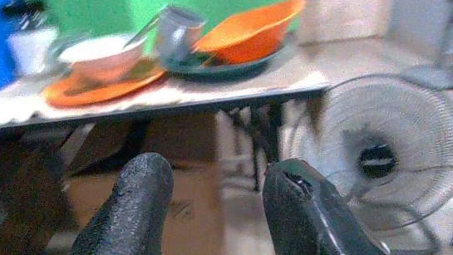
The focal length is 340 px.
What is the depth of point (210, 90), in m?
0.535
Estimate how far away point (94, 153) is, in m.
0.749
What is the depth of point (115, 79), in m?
0.611
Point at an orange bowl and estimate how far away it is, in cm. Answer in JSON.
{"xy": [254, 45], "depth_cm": 53.5}
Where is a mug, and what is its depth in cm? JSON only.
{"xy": [180, 26], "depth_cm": 57.3}
